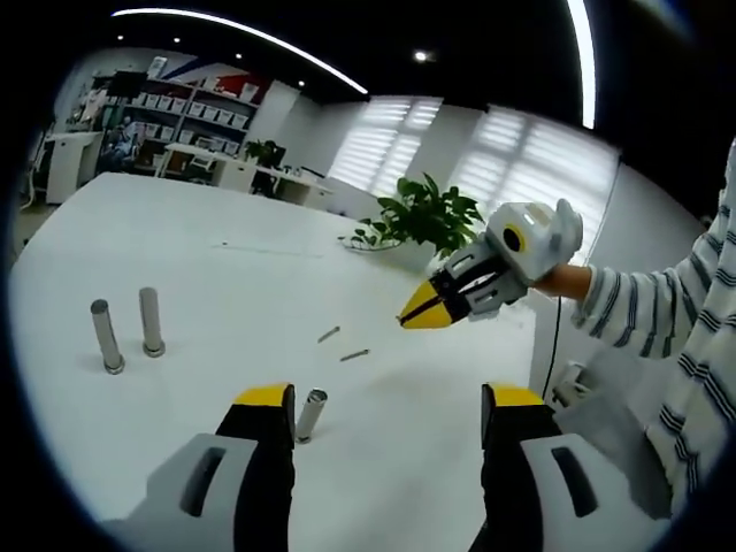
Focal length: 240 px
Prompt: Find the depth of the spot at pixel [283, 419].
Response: That's 0.075 m.

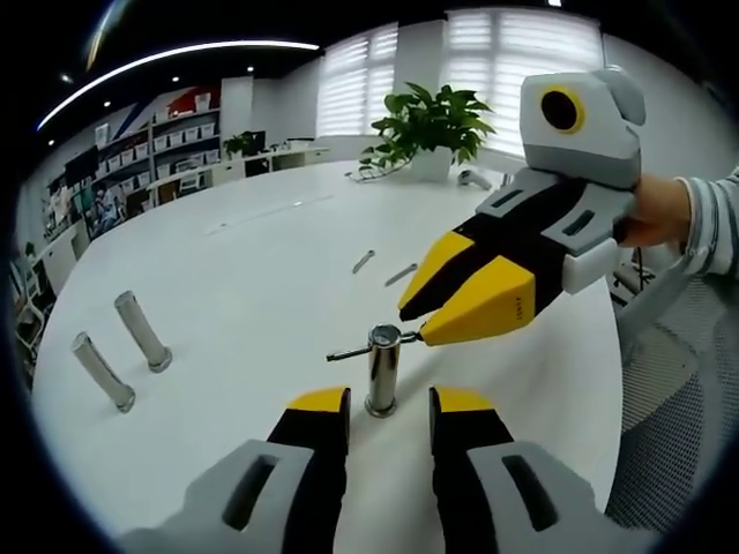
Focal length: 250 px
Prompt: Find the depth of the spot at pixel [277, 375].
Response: That's 0.144 m.

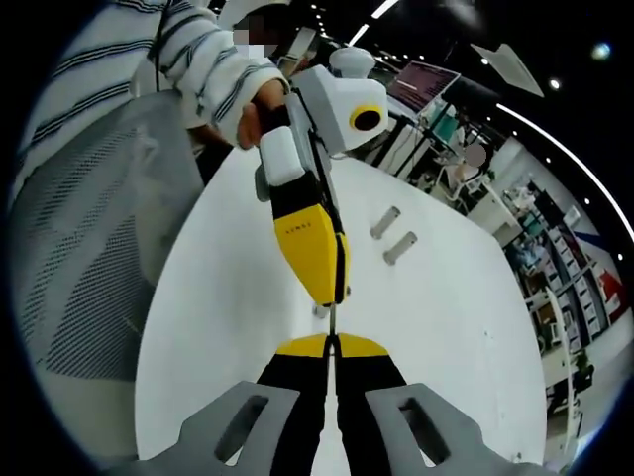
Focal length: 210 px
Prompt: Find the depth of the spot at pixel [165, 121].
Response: That's 0.169 m.

